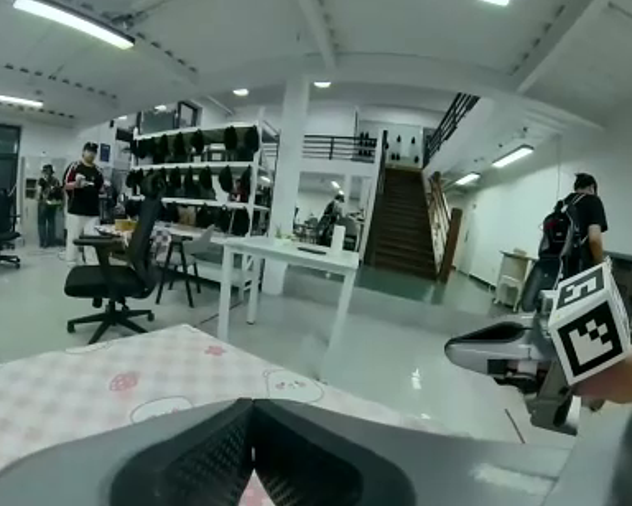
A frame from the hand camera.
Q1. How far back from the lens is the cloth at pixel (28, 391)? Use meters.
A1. 0.13 meters

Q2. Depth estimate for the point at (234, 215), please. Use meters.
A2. 2.43 meters

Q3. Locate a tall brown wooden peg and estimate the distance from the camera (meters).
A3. Tall brown wooden peg not found

